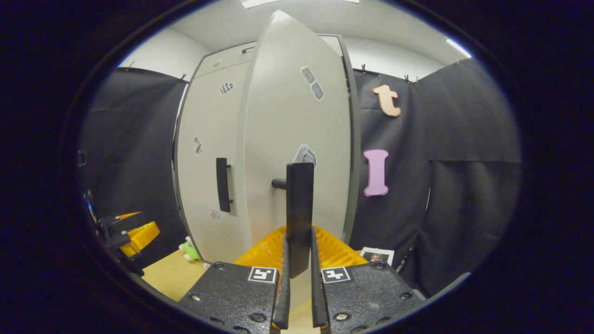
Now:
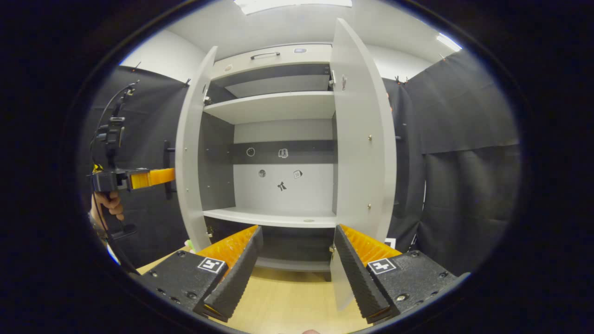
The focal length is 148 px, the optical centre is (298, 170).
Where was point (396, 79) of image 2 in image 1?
[406, 78]
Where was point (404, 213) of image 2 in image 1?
[406, 219]
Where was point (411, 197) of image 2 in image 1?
[414, 204]
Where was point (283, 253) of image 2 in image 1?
hidden
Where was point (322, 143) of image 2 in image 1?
hidden
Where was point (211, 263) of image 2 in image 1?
on the gripper
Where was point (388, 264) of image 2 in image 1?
on the gripper
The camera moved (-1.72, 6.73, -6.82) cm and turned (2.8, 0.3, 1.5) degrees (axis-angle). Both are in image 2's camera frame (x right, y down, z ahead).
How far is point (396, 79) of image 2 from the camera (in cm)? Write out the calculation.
In image 1: (406, 78)
Lens distortion: too large to triangulate
Depth by eye ≈ 83.2 cm
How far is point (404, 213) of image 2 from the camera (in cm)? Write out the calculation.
In image 1: (406, 219)
Lens distortion: too large to triangulate
Depth by eye ≈ 86.9 cm
